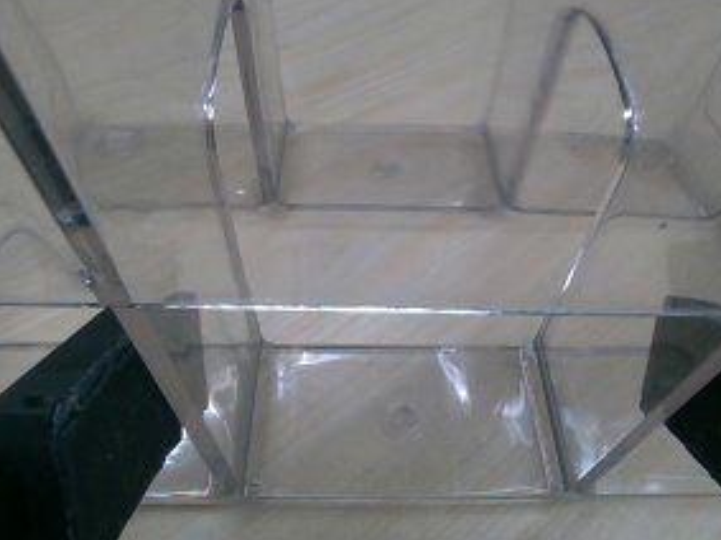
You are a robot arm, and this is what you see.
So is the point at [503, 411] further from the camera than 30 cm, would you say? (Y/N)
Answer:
N
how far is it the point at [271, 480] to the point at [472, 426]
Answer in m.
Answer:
approx 0.053 m
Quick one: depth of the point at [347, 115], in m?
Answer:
The point at [347, 115] sits about 0.233 m away.
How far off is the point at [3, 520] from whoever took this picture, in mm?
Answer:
About 58 mm from the camera.
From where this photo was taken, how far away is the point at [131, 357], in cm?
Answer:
That's 7.3 cm.
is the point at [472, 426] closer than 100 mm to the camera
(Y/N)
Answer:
N
